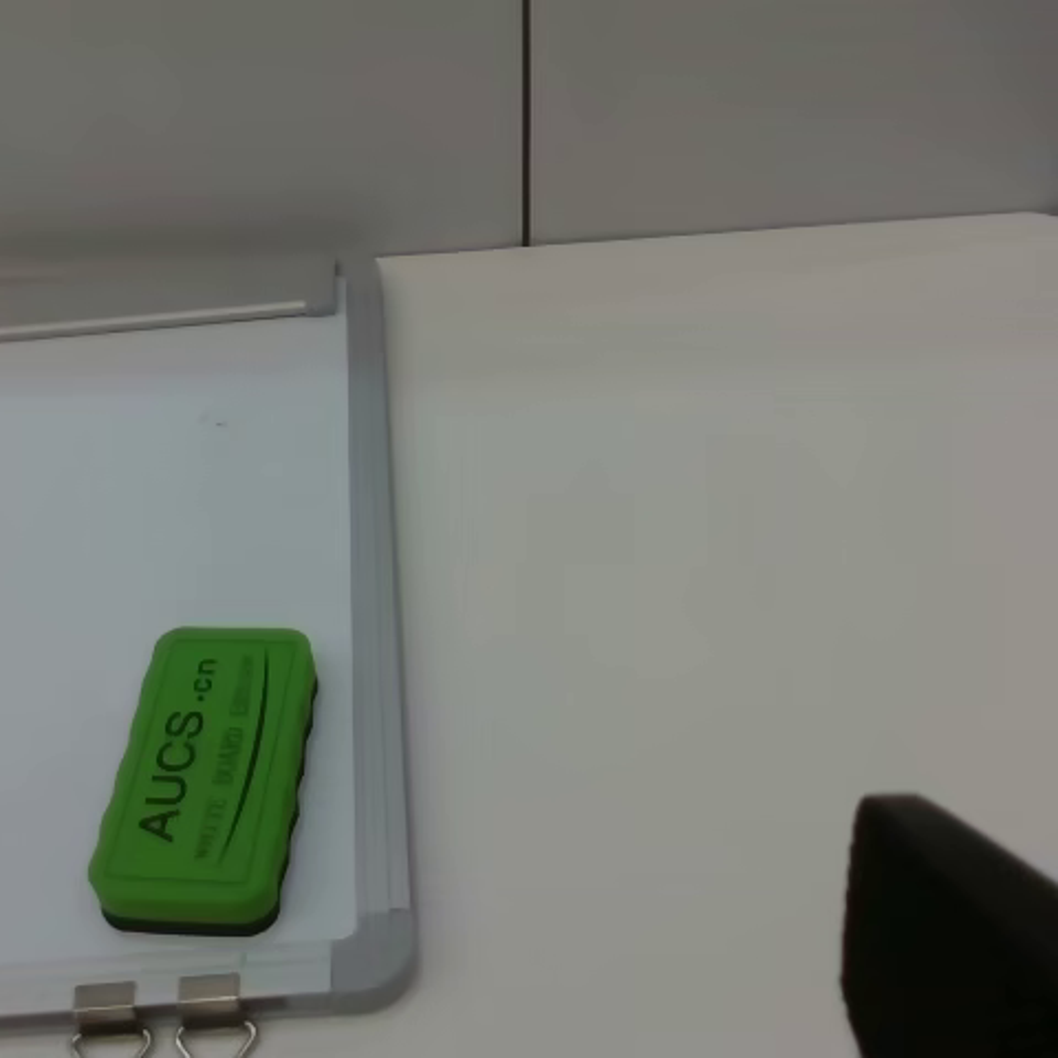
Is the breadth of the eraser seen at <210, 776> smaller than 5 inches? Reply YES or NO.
YES
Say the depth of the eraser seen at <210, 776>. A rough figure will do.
42 centimeters from the camera.
